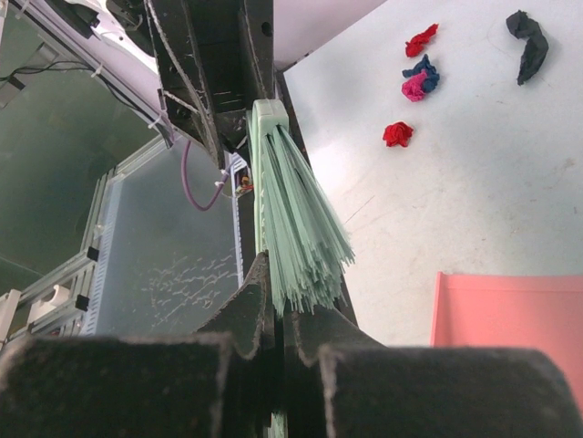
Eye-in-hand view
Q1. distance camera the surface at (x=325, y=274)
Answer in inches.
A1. ~3.9 inches

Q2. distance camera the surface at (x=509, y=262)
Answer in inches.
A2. ~15.3 inches

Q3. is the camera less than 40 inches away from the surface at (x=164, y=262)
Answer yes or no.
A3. yes

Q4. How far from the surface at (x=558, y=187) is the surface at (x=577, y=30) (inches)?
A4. ~8.9 inches

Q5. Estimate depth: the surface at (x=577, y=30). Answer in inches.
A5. ~18.8 inches

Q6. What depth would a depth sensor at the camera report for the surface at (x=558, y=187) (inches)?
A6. ~15.7 inches

